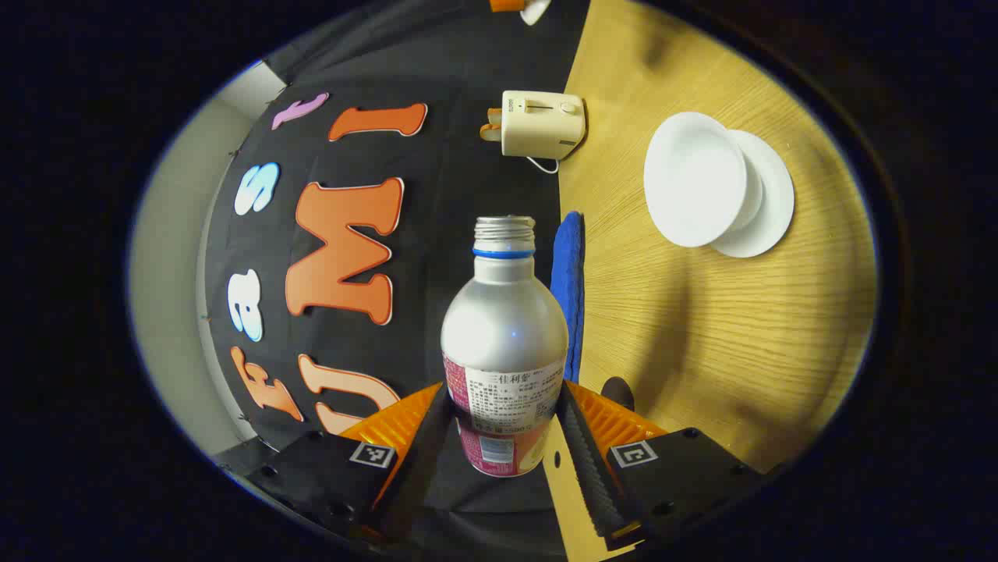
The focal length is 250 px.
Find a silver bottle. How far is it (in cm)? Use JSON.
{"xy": [505, 328], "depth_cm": 9.5}
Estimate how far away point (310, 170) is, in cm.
48.7
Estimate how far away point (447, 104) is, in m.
0.516
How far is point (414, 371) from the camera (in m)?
0.508
